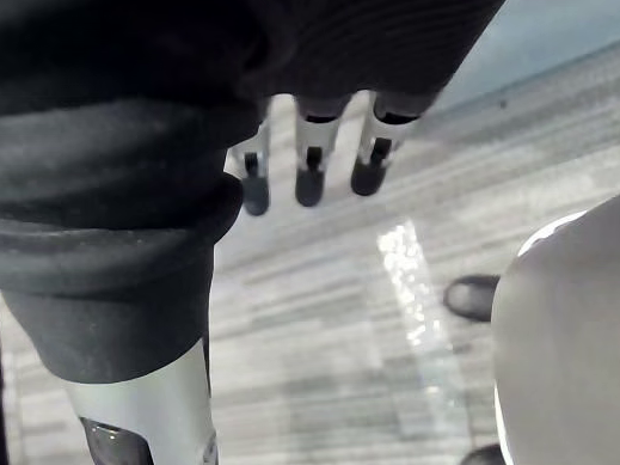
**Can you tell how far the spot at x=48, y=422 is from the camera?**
It's 91.1 centimetres away.

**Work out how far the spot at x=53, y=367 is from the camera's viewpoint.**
It's roughly 6.9 centimetres from the lens.

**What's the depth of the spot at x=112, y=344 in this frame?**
6.5 centimetres or so.

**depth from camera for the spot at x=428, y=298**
Approximately 57.7 centimetres.

